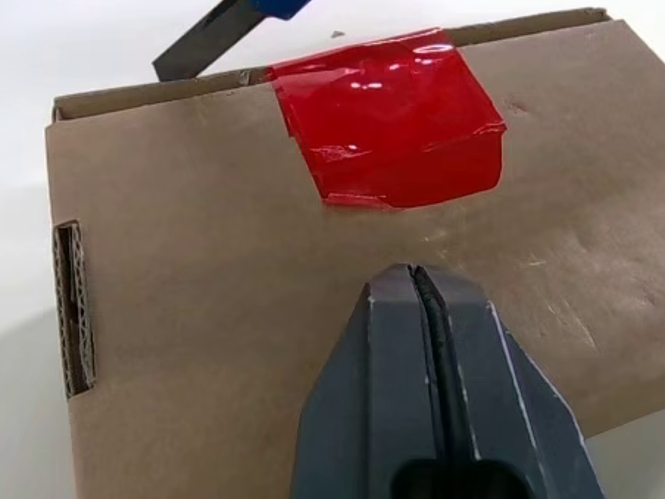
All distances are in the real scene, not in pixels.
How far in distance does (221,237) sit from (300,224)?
16 mm

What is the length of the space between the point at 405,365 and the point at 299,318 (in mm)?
41

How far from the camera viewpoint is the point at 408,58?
0.14m

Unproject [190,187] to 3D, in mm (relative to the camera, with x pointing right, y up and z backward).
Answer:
(-29, 13, -122)

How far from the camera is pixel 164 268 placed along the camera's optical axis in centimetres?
11.1

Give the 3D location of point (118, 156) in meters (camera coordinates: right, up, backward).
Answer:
(-0.045, 0.020, -0.127)

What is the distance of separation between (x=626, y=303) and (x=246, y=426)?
7.3 cm

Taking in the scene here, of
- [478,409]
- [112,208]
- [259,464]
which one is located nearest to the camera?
[478,409]

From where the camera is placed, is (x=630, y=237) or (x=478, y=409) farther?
(x=630, y=237)

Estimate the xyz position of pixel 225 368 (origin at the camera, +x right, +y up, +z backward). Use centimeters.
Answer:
(-1.8, -2.0, -9.8)

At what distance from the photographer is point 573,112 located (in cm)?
13.4

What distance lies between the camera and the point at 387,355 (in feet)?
0.22

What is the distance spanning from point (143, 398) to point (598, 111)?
0.383 feet

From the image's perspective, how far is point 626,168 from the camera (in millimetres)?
125

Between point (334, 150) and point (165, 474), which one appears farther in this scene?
point (334, 150)

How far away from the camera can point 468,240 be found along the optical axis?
0.377ft

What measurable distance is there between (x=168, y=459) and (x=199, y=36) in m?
0.09

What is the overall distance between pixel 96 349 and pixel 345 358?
0.169 feet

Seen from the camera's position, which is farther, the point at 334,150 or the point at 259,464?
the point at 334,150

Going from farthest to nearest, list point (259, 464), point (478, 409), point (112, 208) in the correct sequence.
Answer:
point (112, 208), point (259, 464), point (478, 409)

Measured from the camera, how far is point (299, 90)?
13.5cm

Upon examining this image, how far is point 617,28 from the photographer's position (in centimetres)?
15.2

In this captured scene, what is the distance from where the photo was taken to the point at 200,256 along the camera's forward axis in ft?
0.37
